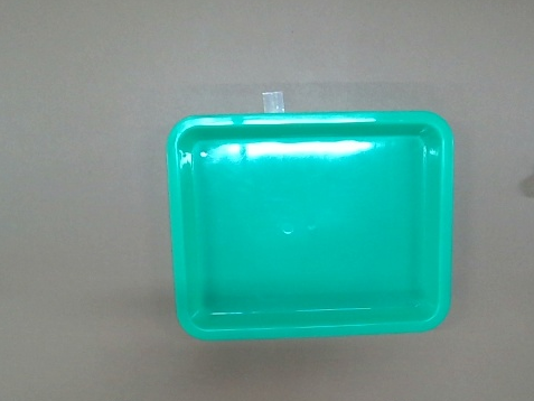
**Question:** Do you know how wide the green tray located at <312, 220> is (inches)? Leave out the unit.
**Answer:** 13.0

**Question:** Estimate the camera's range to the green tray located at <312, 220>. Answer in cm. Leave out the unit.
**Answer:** 53.8

